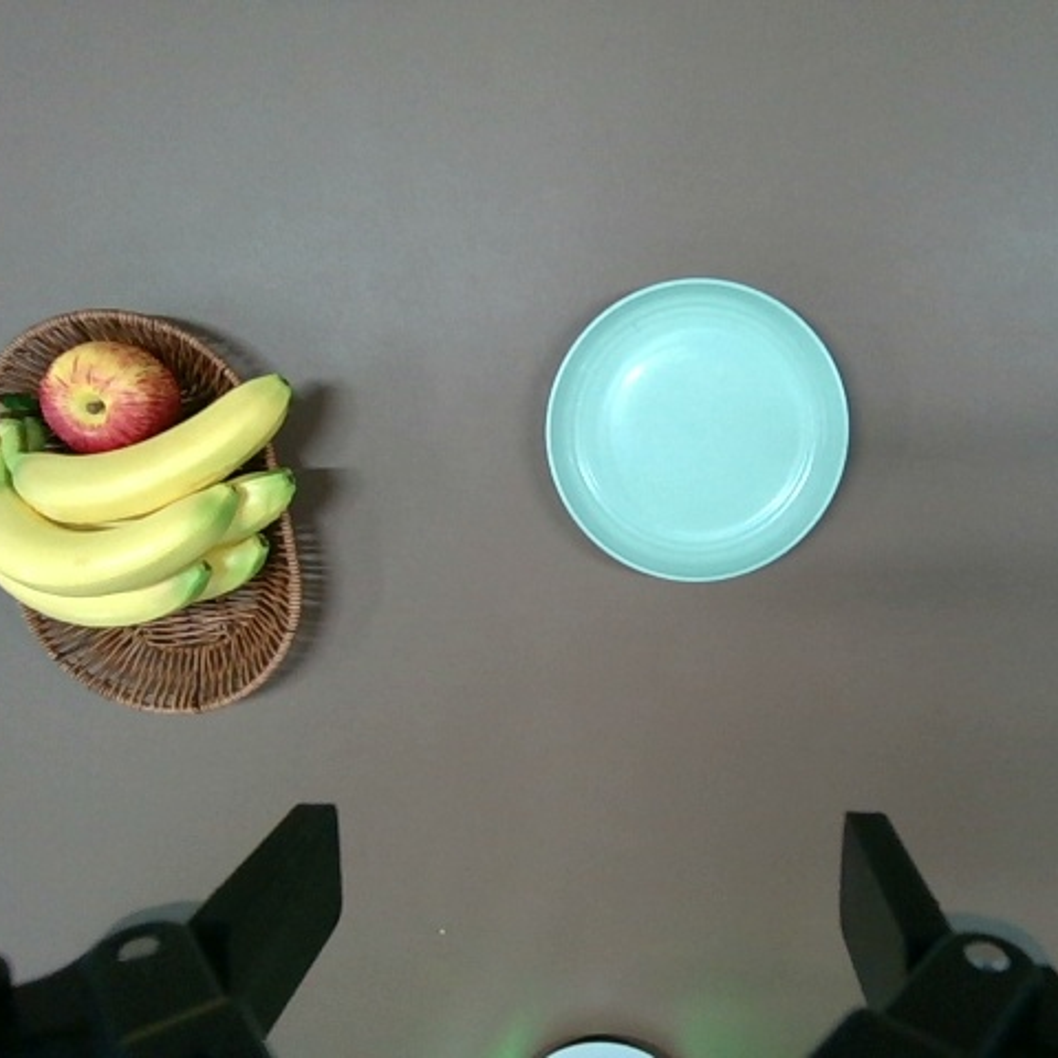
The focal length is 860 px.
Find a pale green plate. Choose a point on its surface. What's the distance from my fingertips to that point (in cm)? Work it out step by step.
Where the fingertips would meet: pixel (592, 861), depth ≈ 16.4 cm
Pale green plate: pixel (695, 430), depth ≈ 58.0 cm
Forward = object depth − fingertip depth = 58.0 − 16.4 = 41.6 cm
Right of the fingertips ≈ 4.4 cm
Down from the fingertips ≈ -13.5 cm
Distance = √(forward² + right² + down²) = √(41.6² + 4.4² + (-13.5)²) = 44.0 cm
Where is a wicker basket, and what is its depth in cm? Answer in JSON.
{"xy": [177, 651], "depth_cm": 62.0}
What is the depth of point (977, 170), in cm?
54.5
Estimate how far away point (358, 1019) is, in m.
0.70
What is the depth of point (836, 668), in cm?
61.7
